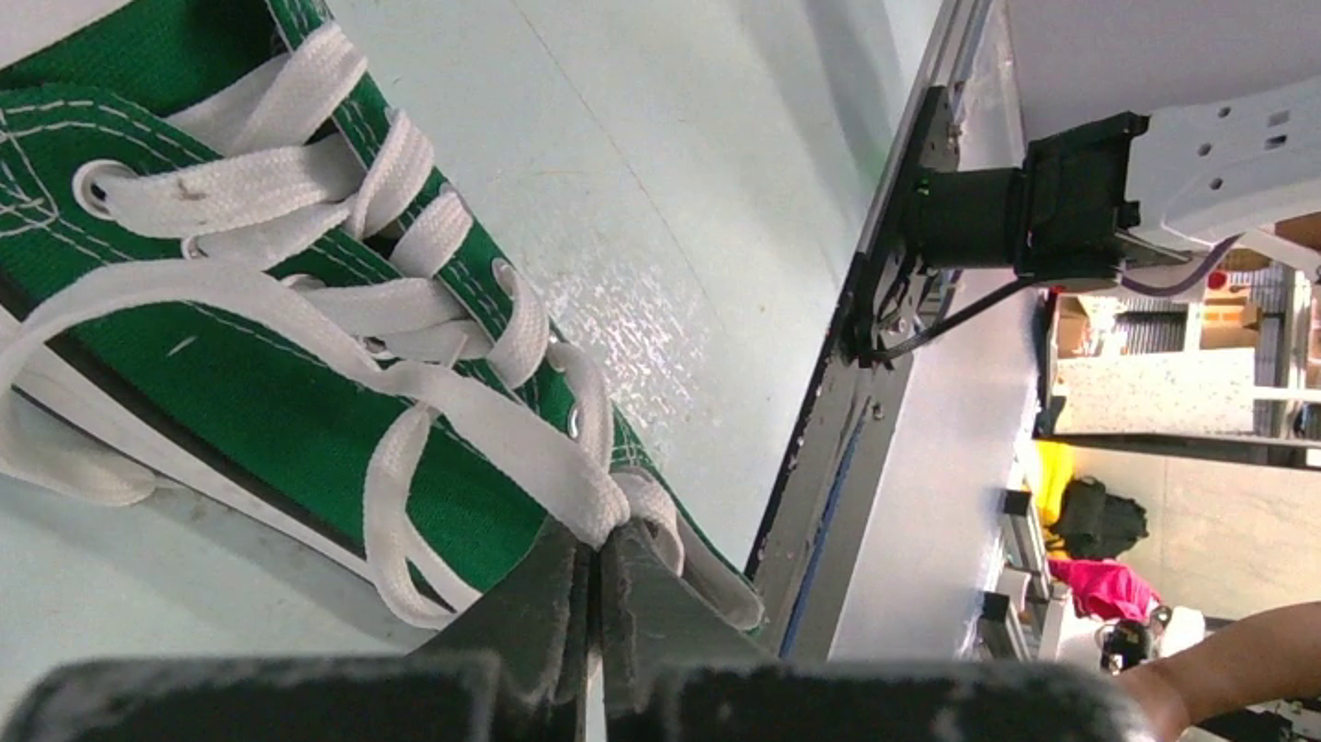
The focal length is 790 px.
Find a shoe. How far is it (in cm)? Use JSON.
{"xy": [151, 210], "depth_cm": 12.1}
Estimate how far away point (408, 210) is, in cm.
14.5
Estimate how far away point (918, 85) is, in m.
0.533
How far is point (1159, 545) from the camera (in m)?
4.090
